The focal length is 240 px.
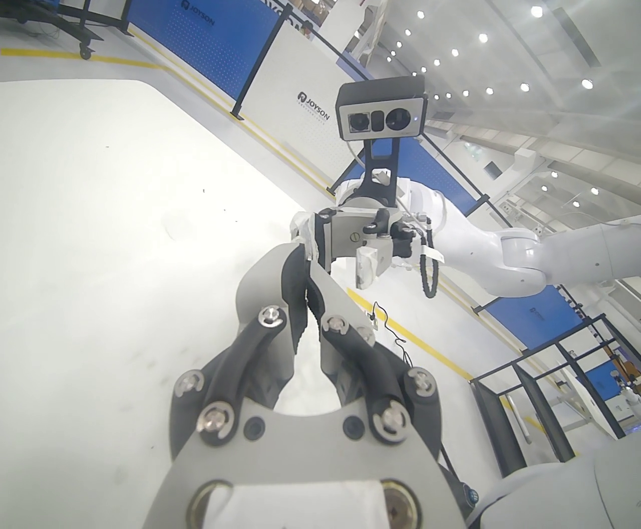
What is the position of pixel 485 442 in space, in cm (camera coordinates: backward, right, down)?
(-155.0, 120.1, 123.2)

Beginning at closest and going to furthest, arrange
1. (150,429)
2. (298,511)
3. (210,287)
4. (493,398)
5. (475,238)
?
(298,511) < (150,429) < (210,287) < (475,238) < (493,398)

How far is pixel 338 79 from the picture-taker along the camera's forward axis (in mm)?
2452

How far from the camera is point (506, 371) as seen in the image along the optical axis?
2.575 metres

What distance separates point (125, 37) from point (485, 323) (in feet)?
18.724

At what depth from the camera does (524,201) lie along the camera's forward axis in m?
4.782

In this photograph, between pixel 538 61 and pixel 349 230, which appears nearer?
pixel 349 230

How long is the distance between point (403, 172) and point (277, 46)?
6.278 ft

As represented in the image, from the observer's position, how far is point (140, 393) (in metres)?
0.175

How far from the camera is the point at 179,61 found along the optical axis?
2.494 meters

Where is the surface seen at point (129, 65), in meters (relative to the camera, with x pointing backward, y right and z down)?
(-2.001, -1.661, -1.805)

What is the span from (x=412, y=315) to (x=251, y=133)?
2.708 metres

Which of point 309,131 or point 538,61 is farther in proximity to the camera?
point 538,61

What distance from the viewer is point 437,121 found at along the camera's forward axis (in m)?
6.014

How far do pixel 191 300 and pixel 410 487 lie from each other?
25.1 cm

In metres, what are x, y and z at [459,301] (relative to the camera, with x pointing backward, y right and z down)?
(-3.464, 2.176, 0.545)

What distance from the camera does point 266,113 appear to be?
2.710 m

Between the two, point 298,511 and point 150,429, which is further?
point 150,429

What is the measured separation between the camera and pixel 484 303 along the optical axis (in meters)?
3.496

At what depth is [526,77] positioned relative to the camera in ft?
12.656

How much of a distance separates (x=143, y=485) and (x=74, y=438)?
2.12 inches

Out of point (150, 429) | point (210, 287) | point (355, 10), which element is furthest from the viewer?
point (355, 10)

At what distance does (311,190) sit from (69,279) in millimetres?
2877
